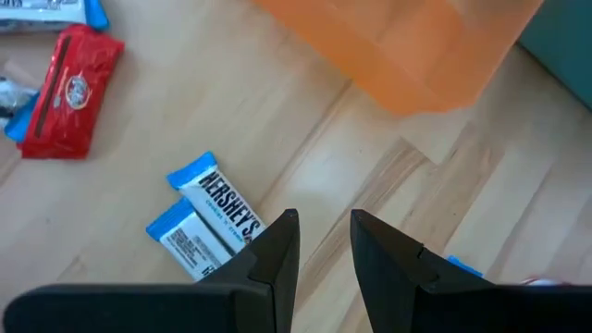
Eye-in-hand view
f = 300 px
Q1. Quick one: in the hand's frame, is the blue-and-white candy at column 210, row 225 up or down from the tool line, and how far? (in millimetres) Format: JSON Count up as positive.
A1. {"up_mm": -51}

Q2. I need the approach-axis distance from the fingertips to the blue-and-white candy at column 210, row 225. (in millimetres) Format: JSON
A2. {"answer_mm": 83}

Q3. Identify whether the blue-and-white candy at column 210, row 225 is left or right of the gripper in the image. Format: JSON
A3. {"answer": "left"}

